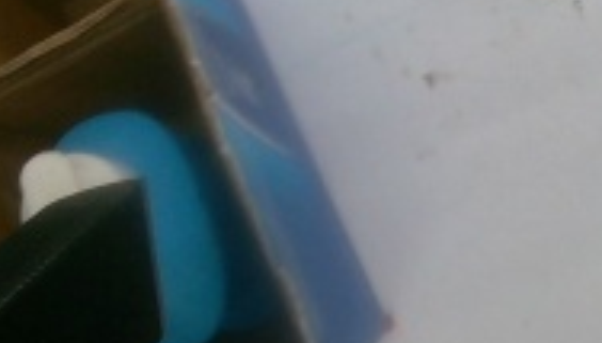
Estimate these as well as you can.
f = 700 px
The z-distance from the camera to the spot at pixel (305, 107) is 39 cm.
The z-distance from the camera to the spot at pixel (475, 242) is 36 cm.
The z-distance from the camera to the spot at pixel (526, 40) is 37 cm.
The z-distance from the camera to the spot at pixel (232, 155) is 22 cm.
